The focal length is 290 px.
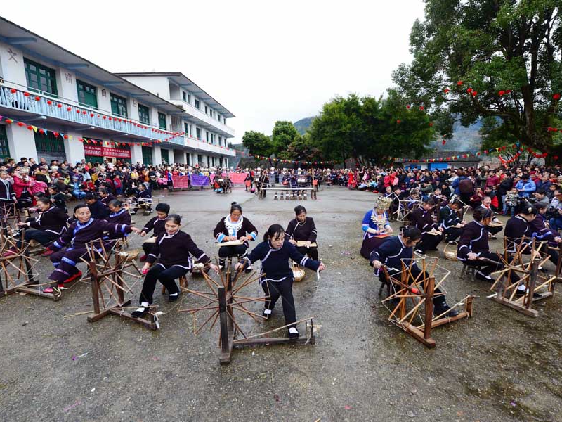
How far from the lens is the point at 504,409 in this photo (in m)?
2.69

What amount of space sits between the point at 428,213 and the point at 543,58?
15499mm

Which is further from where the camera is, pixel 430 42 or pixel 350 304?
pixel 430 42

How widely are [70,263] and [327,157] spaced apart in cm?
3198

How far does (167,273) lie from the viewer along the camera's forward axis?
14.3 feet

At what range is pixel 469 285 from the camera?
538 cm

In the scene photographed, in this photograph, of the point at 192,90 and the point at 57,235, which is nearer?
the point at 57,235

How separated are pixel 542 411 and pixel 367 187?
22.4 metres

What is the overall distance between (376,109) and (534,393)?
103 ft

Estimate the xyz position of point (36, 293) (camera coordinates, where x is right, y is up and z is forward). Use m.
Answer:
(-4.02, -1.36, 5.00)

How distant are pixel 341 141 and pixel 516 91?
16.7 meters

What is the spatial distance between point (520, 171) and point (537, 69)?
20.0ft

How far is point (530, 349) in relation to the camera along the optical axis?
3.53 metres

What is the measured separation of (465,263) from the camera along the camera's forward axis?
5413 millimetres

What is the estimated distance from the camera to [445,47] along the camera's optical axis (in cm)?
1636

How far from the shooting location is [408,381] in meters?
3.06

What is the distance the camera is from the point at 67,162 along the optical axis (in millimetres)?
17538

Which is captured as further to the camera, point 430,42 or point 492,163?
point 492,163

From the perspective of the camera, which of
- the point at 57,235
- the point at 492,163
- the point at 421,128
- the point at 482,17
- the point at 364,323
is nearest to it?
the point at 364,323

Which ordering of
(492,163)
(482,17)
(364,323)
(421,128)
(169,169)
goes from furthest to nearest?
(492,163) → (421,128) → (169,169) → (482,17) → (364,323)

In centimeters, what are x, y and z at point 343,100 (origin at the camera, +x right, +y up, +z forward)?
(676, 1193, 3158)

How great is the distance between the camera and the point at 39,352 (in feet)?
11.9

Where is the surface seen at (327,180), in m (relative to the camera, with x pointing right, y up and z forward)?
(5.07, 3.28, 31.51)
